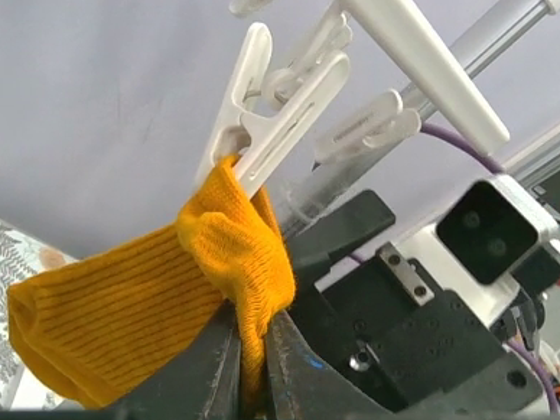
[request] Depth reading at pixel <145, 316>?
Options: 9.6 cm | 27.2 cm | 16.2 cm | 5.7 cm
[reply] 16.2 cm
[request] What's the camera's distance to pixel <222, 334>?
Options: 24.1 cm | 5.1 cm | 11.1 cm
[reply] 11.1 cm
[request] Is it the case that pixel <228, 211> is closer to the camera than pixel <185, 33>?
Options: Yes | No
[reply] Yes
[request] Note to self: check how much farther pixel <425, 158> is from the camera than pixel <293, 378>.
Options: 23.7 cm | 34.5 cm | 72.9 cm | 50.2 cm
[reply] 72.9 cm
[request] How long would a straight line from pixel <145, 316> to pixel <293, 378> be?
Options: 8.4 cm | 5.2 cm
[reply] 8.4 cm
